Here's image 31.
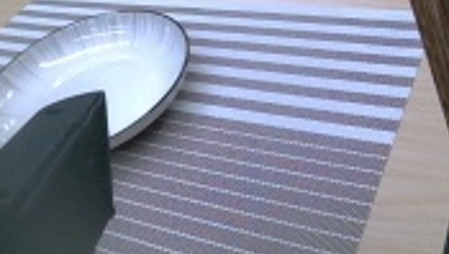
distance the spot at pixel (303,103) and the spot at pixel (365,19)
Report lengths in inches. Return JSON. {"answer_in": 4.3}
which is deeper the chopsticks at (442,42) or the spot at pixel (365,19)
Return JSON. {"answer": "spot at pixel (365,19)"}
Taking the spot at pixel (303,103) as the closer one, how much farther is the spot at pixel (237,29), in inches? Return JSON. {"answer_in": 3.5}
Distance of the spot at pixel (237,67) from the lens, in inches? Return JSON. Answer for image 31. {"answer_in": 18.2}
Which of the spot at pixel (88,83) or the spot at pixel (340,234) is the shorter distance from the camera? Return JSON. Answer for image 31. {"answer": "spot at pixel (340,234)"}
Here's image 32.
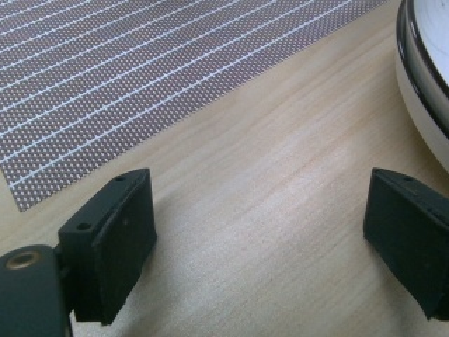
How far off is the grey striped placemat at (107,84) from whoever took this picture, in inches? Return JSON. {"answer_in": 5.5}
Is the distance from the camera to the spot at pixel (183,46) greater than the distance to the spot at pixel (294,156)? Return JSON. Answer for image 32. {"answer": true}
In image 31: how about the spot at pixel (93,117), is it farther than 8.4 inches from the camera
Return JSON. {"answer": false}
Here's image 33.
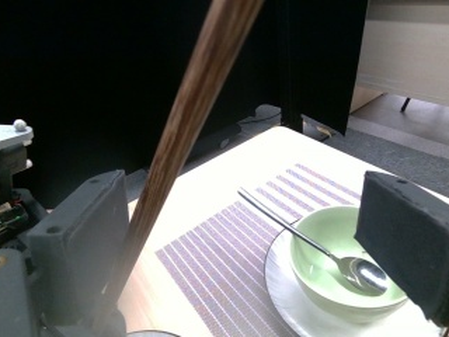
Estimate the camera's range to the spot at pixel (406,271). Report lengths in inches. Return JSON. {"answer_in": 3.2}
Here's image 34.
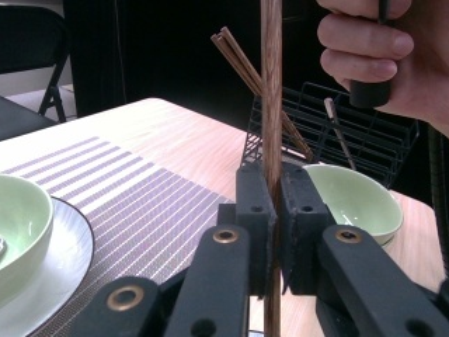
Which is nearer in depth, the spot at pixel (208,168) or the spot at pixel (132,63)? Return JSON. {"answer": "spot at pixel (208,168)"}
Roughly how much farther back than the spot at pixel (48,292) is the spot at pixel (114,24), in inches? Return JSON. {"answer_in": 43.7}
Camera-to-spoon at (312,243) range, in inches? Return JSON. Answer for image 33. {"answer_in": 12.9}
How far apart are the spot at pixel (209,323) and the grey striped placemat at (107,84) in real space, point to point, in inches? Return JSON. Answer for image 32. {"answer_in": 4.3}
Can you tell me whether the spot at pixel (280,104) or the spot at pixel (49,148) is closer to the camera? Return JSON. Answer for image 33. {"answer": "spot at pixel (49,148)"}
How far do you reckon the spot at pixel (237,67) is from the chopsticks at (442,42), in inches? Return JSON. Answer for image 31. {"answer_in": 11.7}
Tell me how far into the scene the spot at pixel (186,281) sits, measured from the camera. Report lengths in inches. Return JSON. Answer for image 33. {"answer_in": 15.1}
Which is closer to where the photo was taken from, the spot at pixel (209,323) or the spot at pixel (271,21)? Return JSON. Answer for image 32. {"answer": "spot at pixel (209,323)"}
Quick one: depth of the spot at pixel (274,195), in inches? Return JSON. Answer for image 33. {"answer_in": 19.1}
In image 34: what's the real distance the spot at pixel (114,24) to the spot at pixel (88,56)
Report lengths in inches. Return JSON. {"answer_in": 7.2}
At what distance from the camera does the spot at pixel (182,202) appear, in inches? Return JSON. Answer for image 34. {"answer_in": 15.6}
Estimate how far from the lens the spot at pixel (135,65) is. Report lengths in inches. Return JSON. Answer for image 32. {"answer_in": 5.7}
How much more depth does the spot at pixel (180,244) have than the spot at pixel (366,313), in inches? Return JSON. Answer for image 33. {"answer_in": 6.7}
